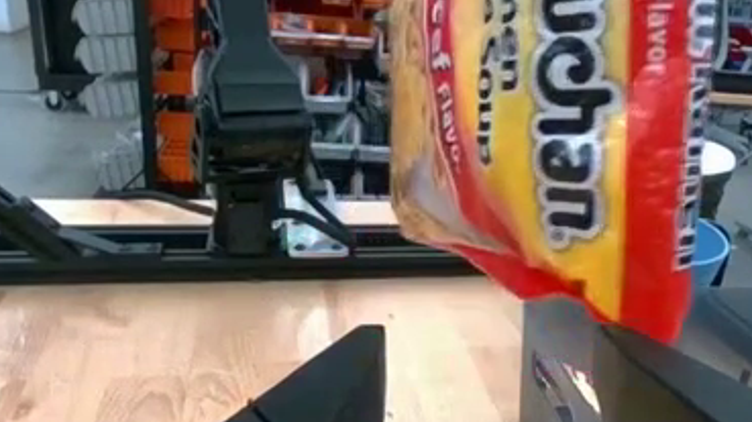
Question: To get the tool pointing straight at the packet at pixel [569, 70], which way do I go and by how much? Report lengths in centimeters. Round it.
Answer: 2 to the right, 4 up

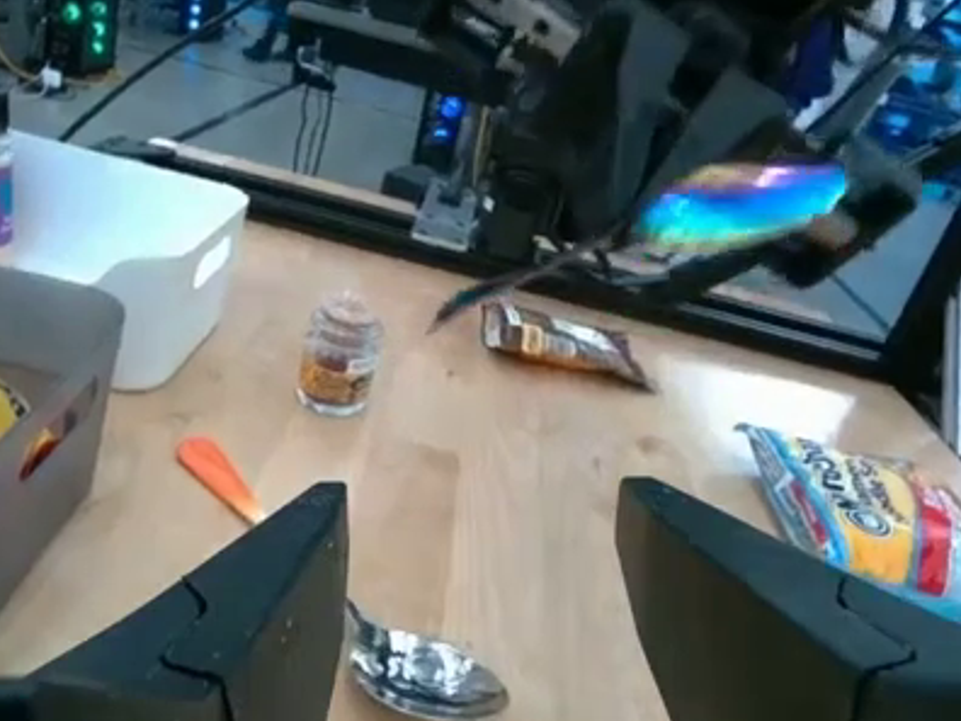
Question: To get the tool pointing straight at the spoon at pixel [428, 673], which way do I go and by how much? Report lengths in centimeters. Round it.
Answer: 0 to the left, 14 down

